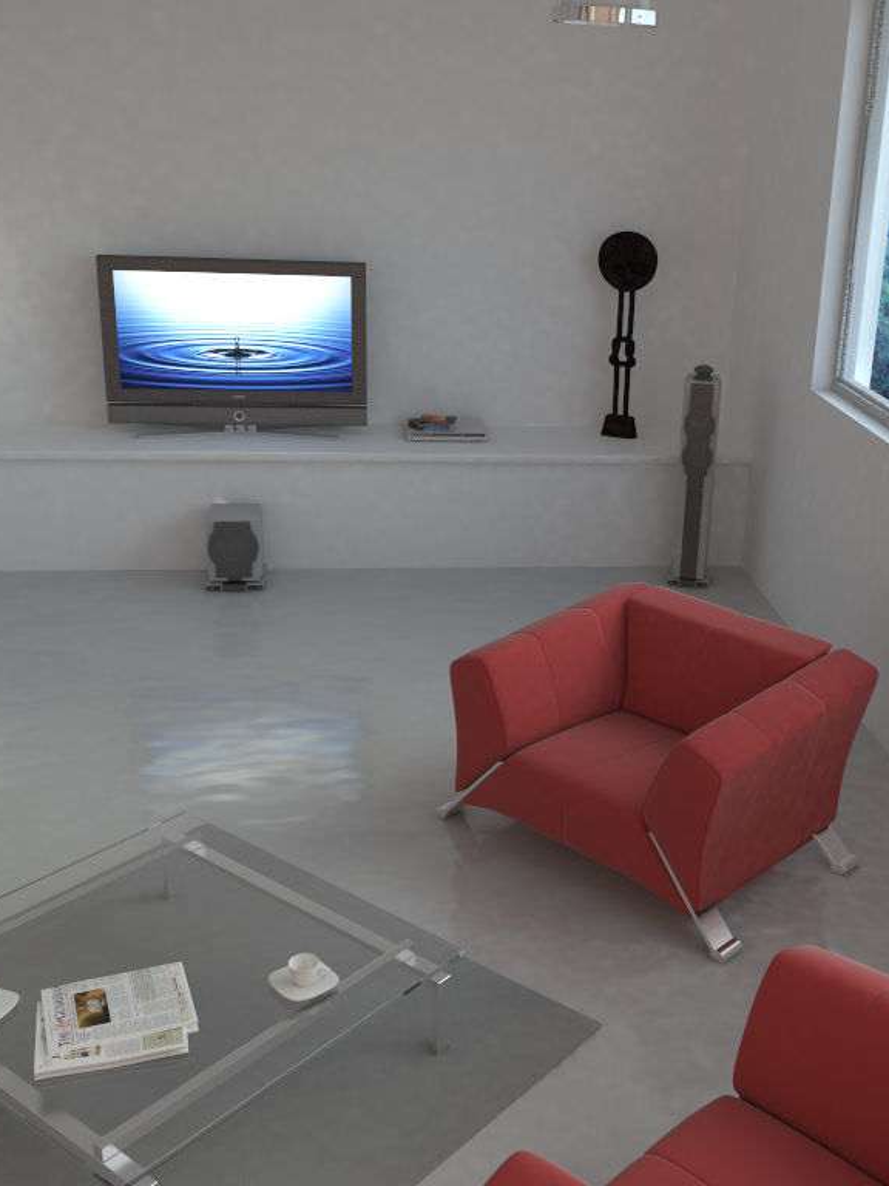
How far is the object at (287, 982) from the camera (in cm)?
350.6
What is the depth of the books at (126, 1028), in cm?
334.1
